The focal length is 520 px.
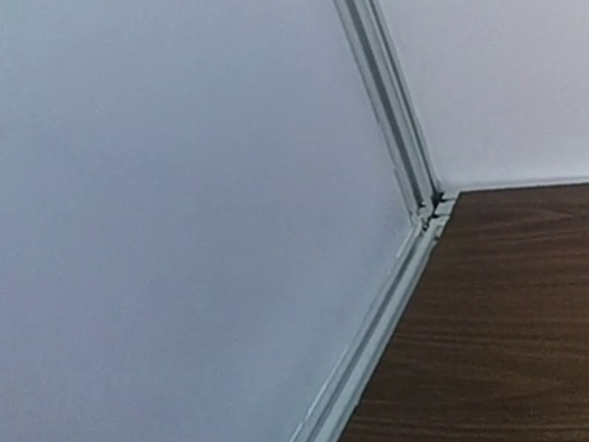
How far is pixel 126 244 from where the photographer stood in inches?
10.84

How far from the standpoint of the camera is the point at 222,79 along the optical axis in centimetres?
34.5

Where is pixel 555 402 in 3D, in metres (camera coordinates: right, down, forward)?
(0.151, 0.109, 0.268)

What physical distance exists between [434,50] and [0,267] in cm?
42.3

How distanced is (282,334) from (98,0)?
25.3 cm

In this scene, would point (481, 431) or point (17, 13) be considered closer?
point (17, 13)

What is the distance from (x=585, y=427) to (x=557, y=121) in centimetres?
31.1

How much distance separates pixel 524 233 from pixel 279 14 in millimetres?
276

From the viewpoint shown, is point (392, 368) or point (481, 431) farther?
point (392, 368)

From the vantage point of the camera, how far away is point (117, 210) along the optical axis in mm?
272

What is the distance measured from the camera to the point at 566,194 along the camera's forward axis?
43.4 cm

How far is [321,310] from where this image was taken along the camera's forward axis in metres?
0.41

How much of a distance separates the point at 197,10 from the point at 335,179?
0.628ft

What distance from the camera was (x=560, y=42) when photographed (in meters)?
0.41

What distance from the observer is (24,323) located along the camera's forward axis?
0.22m

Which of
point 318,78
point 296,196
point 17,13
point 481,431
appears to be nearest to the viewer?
point 17,13

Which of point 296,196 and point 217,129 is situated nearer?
point 217,129

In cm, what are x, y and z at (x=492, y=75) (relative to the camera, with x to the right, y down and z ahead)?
(18.8, -14.1, 46.3)

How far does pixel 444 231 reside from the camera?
470 millimetres

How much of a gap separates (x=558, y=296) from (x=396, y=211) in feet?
0.73

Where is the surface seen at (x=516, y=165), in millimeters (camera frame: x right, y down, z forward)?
(228, -58, 500)

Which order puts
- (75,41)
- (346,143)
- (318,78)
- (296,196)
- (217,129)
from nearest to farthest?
(75,41), (217,129), (296,196), (318,78), (346,143)

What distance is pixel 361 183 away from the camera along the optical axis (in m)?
0.49
